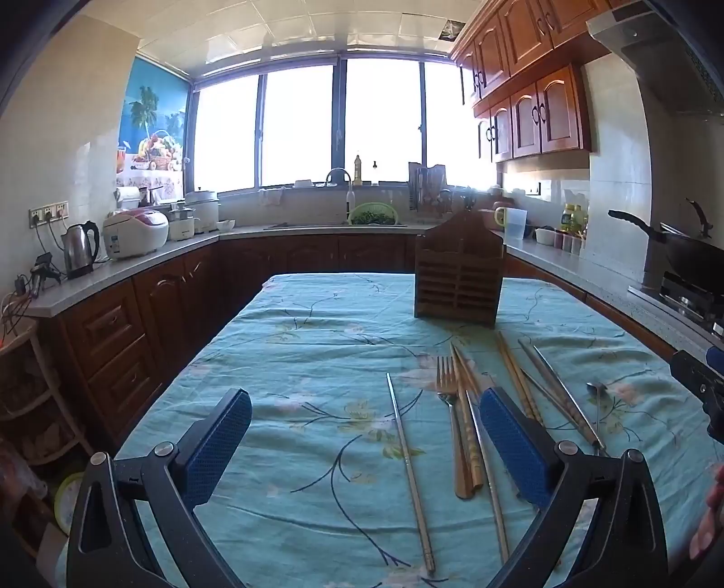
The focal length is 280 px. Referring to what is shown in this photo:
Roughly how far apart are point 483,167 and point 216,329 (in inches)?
86.76

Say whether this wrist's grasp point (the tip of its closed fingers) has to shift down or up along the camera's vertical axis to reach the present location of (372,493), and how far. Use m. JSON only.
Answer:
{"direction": "down", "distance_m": 0.098}

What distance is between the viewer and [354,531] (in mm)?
140

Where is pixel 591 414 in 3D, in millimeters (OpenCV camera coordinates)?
(248, 115, 217)

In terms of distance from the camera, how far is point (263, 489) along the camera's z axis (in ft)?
0.548

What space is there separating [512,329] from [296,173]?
205.2 centimetres

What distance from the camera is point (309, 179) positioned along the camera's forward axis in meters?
1.973

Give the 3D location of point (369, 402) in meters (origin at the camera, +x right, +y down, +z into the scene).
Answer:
(0.003, 0.094, 0.269)

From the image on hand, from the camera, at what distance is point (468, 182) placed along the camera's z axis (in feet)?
6.361

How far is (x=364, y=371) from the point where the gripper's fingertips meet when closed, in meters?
0.194

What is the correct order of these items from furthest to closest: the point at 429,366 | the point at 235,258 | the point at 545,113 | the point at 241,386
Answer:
the point at 235,258 > the point at 545,113 > the point at 429,366 > the point at 241,386

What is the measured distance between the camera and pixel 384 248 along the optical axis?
144.2cm

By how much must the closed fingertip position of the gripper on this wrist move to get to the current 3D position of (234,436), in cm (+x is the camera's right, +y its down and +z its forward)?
(-4.8, 1.1, -4.5)

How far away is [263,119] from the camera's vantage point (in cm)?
176.7

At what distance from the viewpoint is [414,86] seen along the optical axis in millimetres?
1670

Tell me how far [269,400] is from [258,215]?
192.0 cm

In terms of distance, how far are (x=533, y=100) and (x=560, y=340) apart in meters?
1.337

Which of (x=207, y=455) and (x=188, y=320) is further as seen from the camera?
(x=188, y=320)

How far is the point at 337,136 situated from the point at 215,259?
129.6 cm

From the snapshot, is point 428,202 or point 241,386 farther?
point 428,202

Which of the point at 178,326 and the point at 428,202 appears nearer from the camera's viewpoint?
the point at 178,326

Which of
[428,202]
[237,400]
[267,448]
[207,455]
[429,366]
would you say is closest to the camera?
[207,455]

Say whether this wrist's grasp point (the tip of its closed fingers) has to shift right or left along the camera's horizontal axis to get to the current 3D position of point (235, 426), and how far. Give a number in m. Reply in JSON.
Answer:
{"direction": "left", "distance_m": 0.048}

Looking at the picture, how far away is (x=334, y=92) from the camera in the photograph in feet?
5.540

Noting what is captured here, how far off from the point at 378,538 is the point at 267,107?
8.333 feet

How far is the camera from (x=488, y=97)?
1224 mm

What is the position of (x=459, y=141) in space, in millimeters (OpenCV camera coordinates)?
(733, -1335, 1835)
